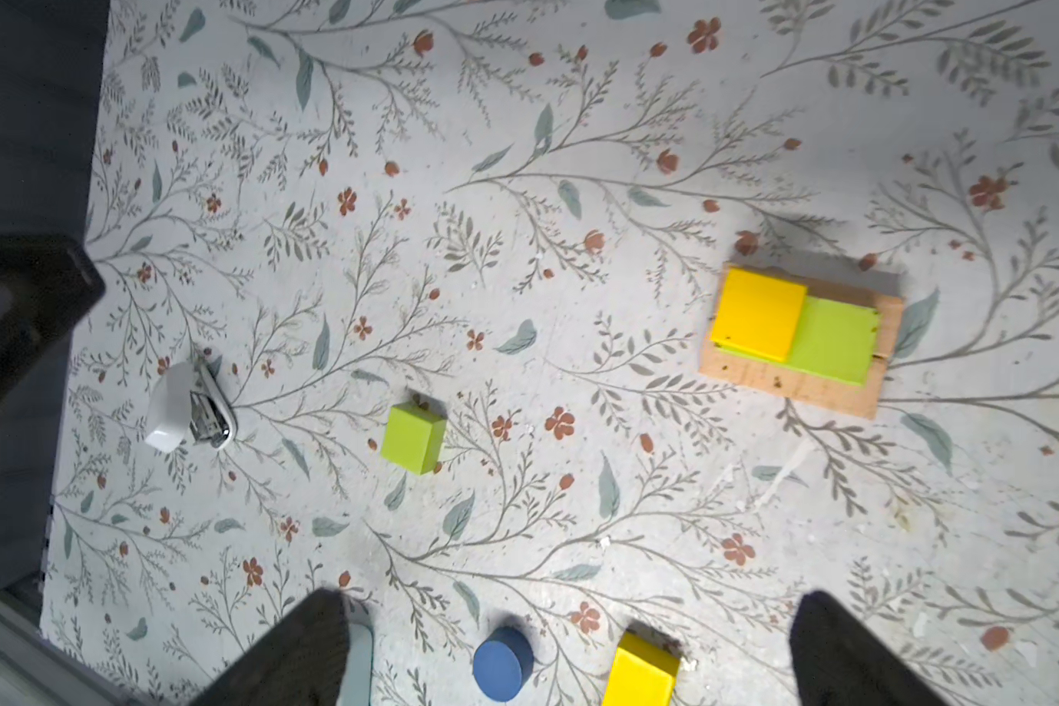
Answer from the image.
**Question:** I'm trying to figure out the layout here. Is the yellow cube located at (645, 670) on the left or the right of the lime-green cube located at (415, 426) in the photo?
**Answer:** right

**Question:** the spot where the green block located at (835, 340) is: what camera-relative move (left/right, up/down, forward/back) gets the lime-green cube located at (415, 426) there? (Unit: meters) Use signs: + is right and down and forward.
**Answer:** [0.197, -0.049, -0.090]

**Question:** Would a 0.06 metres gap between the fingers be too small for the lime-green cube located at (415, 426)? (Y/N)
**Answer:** N

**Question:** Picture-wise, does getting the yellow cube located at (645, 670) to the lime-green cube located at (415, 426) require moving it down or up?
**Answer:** up

